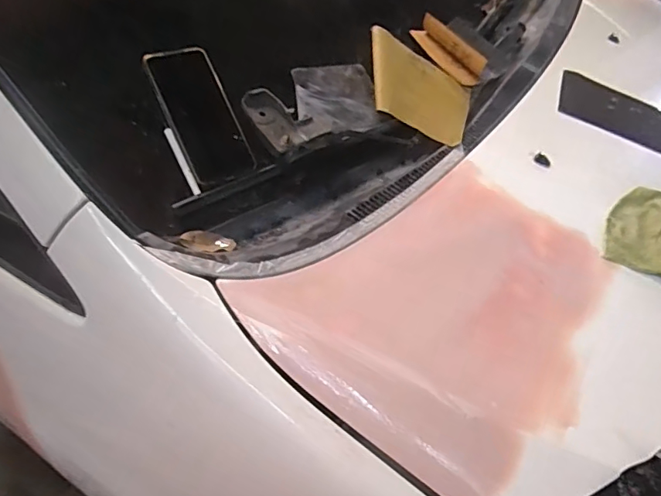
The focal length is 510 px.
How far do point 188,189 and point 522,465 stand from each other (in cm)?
45.0

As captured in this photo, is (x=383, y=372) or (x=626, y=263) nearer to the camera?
(x=383, y=372)

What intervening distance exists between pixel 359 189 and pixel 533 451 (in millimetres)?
371

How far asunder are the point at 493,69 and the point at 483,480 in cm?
65.4

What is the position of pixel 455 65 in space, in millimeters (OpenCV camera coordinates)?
(205, -299, 858)

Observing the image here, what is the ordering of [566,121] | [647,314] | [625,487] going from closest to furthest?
[625,487]
[647,314]
[566,121]

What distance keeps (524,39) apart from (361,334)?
31.60 inches

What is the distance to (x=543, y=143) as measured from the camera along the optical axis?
0.775m

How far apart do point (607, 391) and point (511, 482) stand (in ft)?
0.499

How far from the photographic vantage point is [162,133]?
586 mm

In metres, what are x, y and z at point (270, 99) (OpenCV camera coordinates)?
(-0.078, -0.190, 0.664)

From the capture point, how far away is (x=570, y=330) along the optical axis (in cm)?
57.0

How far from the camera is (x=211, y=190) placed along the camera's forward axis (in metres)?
0.593

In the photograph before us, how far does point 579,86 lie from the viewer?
35.69 inches

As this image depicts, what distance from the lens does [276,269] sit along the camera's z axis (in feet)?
1.810

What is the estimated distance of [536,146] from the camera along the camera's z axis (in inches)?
30.11

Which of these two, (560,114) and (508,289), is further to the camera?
(560,114)

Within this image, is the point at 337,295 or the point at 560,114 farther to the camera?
the point at 560,114

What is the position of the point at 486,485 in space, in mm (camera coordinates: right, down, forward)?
(146, 222, 473)

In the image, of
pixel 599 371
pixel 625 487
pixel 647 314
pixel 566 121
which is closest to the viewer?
pixel 625 487

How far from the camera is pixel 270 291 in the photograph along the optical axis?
1.747 feet

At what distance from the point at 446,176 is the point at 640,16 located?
3.857ft

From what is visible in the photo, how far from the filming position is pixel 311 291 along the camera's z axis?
54.6cm
